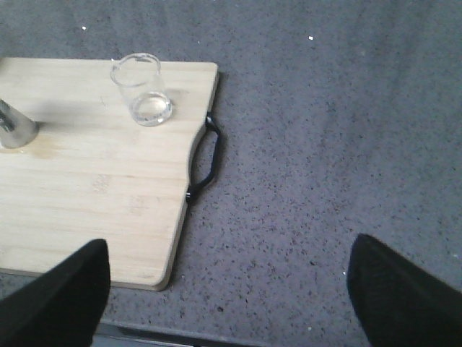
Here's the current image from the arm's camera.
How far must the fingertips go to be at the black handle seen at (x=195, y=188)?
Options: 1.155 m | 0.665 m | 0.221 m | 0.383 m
0.221 m
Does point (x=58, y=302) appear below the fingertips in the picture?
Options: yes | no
yes
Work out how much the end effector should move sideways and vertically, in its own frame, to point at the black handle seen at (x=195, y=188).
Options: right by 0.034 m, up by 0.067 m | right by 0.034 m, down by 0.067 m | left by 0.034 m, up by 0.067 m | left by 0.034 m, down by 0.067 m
left by 0.034 m, down by 0.067 m
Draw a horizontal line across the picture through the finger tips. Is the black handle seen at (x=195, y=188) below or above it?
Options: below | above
above
